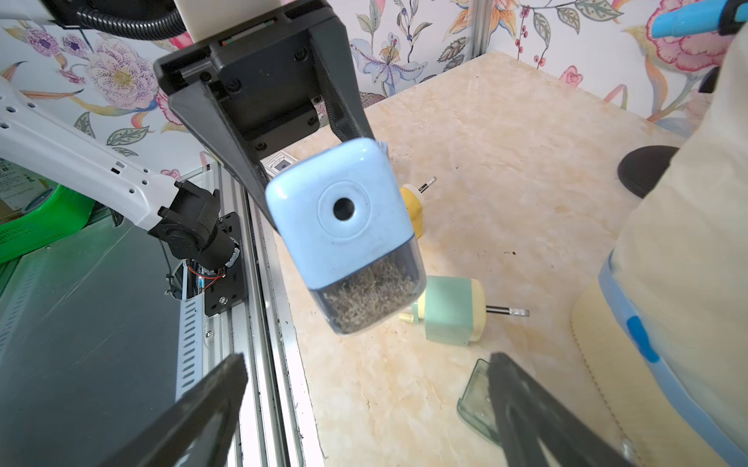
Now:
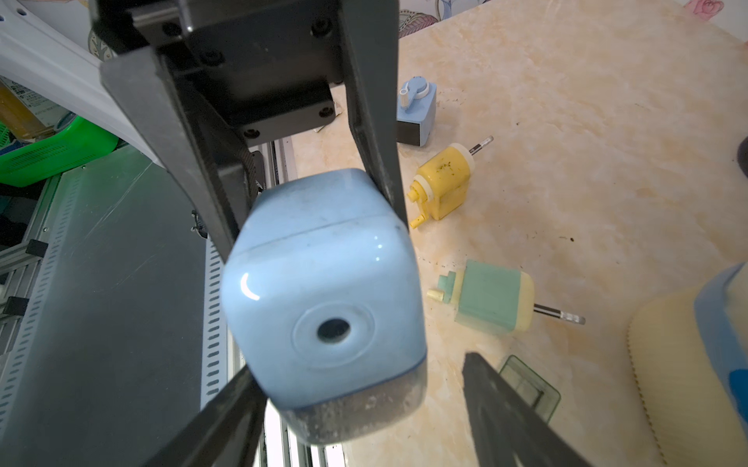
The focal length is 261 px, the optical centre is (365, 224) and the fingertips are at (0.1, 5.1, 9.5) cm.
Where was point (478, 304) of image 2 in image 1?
[440, 313]
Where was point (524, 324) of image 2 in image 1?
[480, 322]
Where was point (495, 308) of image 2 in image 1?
[454, 312]
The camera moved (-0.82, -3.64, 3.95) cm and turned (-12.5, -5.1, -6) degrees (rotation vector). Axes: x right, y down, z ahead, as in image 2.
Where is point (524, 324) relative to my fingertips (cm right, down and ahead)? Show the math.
Same point in image 1: (480, 322)
Lens distortion: small
Without the rotation = (480, 322) rotated by (12.5, 5.1, 6) degrees = (493, 276)
Disparity in y = 276 - 324 = -48 px
Pixels from centre = 276 - 224 = 52 px
Depth = (focal length · move down - pixels from centre · move ahead) / disparity = (261 · (-3.64) - 52 · 3.95) / (-48) = (-950.04 - 205.4) / (-48) = -1155.44 / (-48) = 24.1 cm
Right of the camera ≈ 14.7 cm
Down from the camera ≈ 8.7 cm
From the fingertips = (right, down, depth) - fingertips = (14.7, 8.7, 24.1) - (0.1, 5.1, 9.5) = (14.6, 3.6, 14.6) cm
Is that point where the fingertips would close? no
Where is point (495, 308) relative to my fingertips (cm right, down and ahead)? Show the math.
Same point in image 1: (454, 312)
Lens distortion: small
Without the rotation = (454, 312) rotated by (12.5, 5.1, 6) degrees = (469, 264)
Disparity in y = 264 - 308 = -44 px
Pixels from centre = 264 - 224 = 40 px
Depth = (focal length · move down - pixels from centre · move ahead) / disparity = (261 · (-3.64) - 40 · 3.95) / (-44) = (-950.04 - 158) / (-44) = -1108.04 / (-44) = 25.2 cm
Right of the camera ≈ 12.6 cm
Down from the camera ≈ 7.6 cm
From the fingertips = (right, down, depth) - fingertips = (12.6, 7.6, 25.2) - (0.1, 5.1, 9.5) = (12.5, 2.5, 15.7) cm
Is that point where the fingertips would close? no
